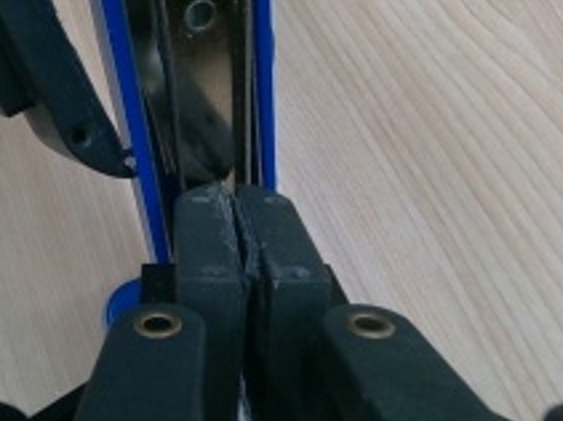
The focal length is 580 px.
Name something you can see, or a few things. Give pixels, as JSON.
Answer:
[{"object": "stapler", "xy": [198, 17]}]

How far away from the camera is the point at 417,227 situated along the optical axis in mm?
187

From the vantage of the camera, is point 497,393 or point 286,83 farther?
point 286,83

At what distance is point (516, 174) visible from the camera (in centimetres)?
20.3

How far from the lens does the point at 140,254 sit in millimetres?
164

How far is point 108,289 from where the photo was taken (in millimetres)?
158

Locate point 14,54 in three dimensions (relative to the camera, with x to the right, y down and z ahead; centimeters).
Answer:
(-4.3, -2.5, 8.8)

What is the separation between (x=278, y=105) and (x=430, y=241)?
64 mm

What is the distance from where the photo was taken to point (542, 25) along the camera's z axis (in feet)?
0.770

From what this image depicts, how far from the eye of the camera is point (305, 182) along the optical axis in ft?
0.609

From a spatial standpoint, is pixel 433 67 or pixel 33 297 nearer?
pixel 33 297

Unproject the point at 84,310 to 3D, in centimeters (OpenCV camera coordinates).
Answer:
(-5.4, 2.8, 15.4)

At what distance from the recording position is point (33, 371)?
145mm

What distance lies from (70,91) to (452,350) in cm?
12.9

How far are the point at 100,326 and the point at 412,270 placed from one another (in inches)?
3.64

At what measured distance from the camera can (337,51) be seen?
0.210 metres

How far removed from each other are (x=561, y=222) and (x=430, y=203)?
0.042 m

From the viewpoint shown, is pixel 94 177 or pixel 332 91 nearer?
pixel 94 177
